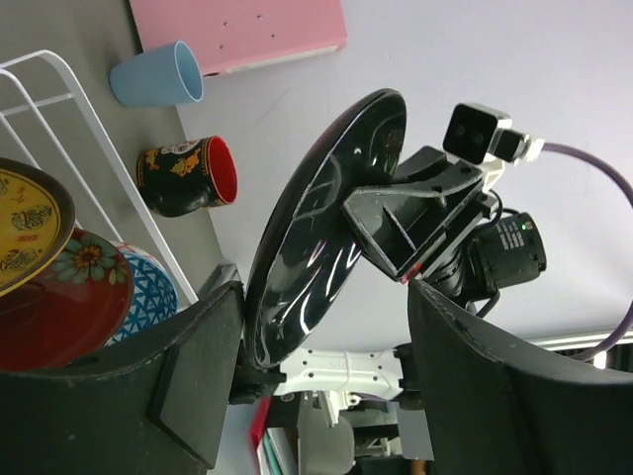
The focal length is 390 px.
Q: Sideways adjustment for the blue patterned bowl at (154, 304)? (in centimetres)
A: Left 15.2 cm.
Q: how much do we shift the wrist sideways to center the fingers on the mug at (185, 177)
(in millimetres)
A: Left 192 mm.
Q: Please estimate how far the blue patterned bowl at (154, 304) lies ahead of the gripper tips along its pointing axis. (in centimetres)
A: 9.4 cm.
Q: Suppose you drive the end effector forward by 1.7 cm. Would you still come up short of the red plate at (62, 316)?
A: Yes.
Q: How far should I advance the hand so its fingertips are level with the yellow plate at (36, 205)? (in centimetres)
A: 9.4 cm.
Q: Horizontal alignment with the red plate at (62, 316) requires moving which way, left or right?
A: Left.
